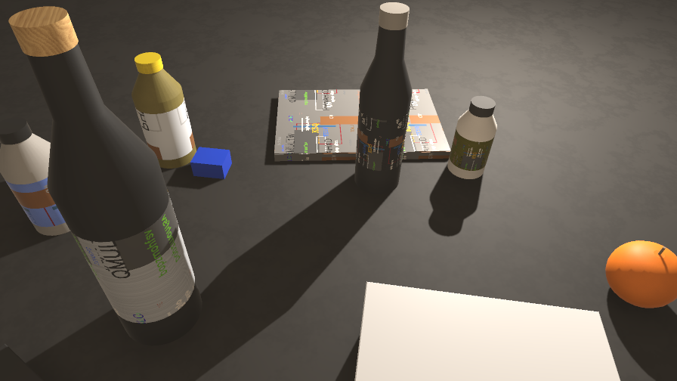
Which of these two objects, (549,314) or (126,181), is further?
(549,314)

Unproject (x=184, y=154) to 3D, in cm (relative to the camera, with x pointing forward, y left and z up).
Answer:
(62.4, 20.9, 4.9)

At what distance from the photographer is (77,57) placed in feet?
0.90

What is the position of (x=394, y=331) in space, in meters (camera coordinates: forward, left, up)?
(0.361, -0.044, -0.111)

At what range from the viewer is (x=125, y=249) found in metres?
0.34

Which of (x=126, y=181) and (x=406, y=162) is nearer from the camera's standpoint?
(x=126, y=181)

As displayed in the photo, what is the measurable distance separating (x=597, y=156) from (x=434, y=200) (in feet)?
0.89

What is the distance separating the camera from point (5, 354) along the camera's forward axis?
1.292ft

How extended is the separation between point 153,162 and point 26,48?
10.7 cm

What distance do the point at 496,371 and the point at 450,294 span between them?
7.1cm

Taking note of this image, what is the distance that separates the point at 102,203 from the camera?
1.024 feet

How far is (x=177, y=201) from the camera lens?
581mm

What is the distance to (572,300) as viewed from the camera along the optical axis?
1.592 ft

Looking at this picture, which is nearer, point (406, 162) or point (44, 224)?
point (44, 224)

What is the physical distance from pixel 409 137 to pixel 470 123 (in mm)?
113

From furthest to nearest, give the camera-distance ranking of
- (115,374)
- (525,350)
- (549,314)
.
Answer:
(115,374) → (549,314) → (525,350)

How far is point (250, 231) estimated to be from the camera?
0.55 metres

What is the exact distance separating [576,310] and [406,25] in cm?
30.9

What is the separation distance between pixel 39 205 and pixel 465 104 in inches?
24.37

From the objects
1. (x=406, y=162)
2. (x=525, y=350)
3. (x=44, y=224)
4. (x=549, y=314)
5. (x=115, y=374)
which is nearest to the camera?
(x=525, y=350)

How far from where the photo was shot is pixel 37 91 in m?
0.76

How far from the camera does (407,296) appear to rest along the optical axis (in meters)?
0.39

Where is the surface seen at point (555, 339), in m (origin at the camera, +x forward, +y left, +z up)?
(0.359, -0.170, -0.116)
